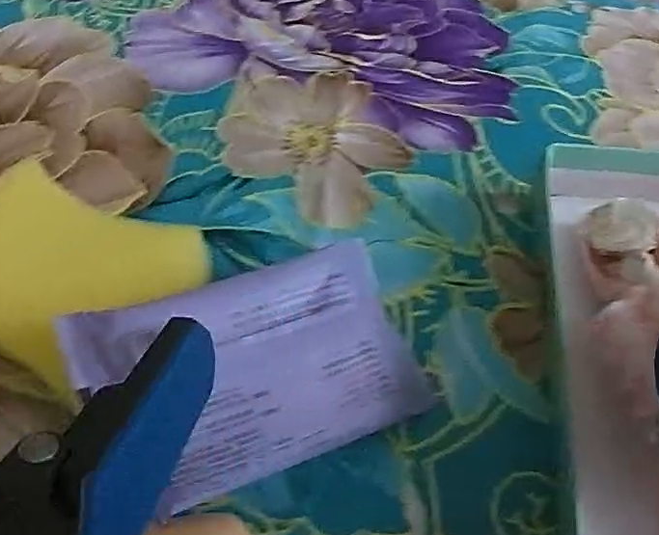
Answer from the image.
Question: Give the pixel coordinates of the flowery cloth.
Answer: (336, 78)

Question: Point to the yellow sponge, then give the depth in m.
Answer: (46, 272), 0.182 m

Question: Report the depth value at the purple packet at (260, 350). Reply in plain English.
Answer: As far as I can tell, the purple packet at (260, 350) is 0.170 m from the camera.

